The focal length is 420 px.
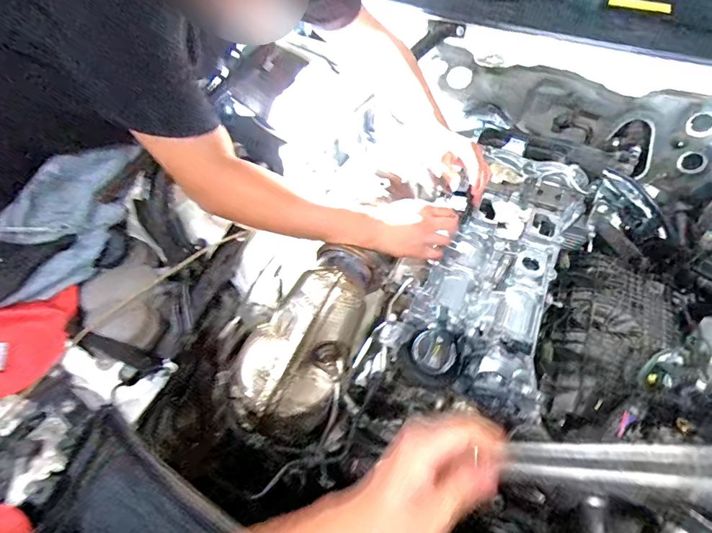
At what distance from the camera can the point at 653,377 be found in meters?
0.59

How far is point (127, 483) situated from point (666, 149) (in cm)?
113.2

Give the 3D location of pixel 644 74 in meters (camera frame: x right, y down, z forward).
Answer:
(0.589, -0.392, 0.867)

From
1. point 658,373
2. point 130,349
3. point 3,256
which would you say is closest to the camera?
point 658,373

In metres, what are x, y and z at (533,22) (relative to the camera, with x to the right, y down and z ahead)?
(0.428, -0.588, 1.024)

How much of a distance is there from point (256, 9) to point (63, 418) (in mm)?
781

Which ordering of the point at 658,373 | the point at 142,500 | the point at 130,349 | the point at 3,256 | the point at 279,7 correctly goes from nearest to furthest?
1. the point at 142,500
2. the point at 658,373
3. the point at 130,349
4. the point at 3,256
5. the point at 279,7

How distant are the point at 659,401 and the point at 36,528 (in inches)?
31.85

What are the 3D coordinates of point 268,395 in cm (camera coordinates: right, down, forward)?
(-12.6, 18.5, 61.1)

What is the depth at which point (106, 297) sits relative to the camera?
681 millimetres

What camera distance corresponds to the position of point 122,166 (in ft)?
2.56

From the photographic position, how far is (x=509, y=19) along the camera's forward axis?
1.03 m

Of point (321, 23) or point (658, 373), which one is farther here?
point (321, 23)

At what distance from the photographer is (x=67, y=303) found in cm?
68.0

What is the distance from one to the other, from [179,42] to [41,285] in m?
0.43

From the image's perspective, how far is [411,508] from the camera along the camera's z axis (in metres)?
0.28

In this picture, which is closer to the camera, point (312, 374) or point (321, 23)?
point (312, 374)

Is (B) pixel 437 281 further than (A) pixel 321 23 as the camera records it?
No

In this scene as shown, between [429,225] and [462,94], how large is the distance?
48.9cm

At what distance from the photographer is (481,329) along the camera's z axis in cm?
63.7

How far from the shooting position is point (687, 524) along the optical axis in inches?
19.31

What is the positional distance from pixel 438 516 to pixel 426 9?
3.510 feet

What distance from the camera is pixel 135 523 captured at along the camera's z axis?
20.58 inches
